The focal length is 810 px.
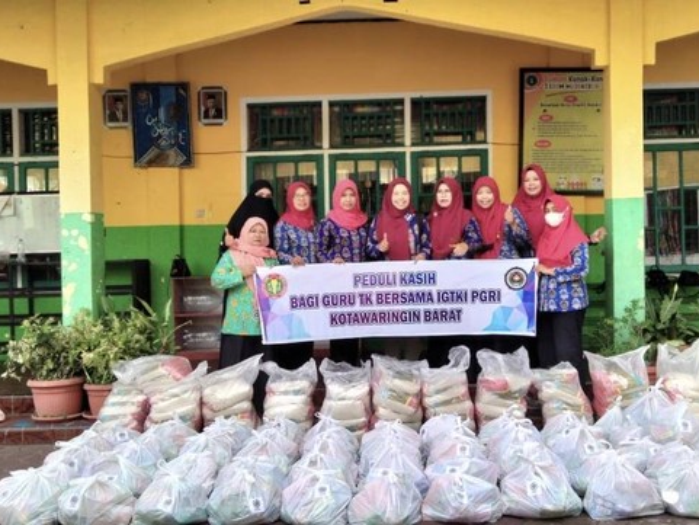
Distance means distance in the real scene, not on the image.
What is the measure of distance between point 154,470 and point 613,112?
4.18m

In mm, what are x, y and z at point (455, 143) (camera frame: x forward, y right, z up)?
(7963, 1050, 1179)

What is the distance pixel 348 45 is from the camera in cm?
795

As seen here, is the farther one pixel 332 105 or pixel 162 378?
pixel 332 105

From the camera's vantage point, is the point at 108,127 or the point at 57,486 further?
the point at 108,127

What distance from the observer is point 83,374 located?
616cm

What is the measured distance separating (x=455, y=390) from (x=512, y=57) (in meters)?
3.93

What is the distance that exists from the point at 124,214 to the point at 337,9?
3207 millimetres

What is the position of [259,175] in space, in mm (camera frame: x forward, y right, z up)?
(8161, -899, 873)

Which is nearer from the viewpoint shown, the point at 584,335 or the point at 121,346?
the point at 121,346

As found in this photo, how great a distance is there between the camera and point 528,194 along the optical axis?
19.8ft

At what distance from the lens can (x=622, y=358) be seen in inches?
213

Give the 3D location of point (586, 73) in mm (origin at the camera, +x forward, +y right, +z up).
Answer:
(7760, 2303, 1838)

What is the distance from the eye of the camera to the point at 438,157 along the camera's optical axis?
801 centimetres

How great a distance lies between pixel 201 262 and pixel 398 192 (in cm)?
287

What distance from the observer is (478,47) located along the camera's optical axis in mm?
7862

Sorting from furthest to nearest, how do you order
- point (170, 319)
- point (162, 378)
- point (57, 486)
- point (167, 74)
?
point (167, 74)
point (170, 319)
point (162, 378)
point (57, 486)

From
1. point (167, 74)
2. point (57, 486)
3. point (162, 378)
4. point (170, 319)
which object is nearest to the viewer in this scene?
point (57, 486)

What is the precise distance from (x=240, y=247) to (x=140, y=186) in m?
2.55

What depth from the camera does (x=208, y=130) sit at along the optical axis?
812 cm

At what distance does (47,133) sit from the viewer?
832cm

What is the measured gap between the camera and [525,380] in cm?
528

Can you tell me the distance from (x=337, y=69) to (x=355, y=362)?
317 cm
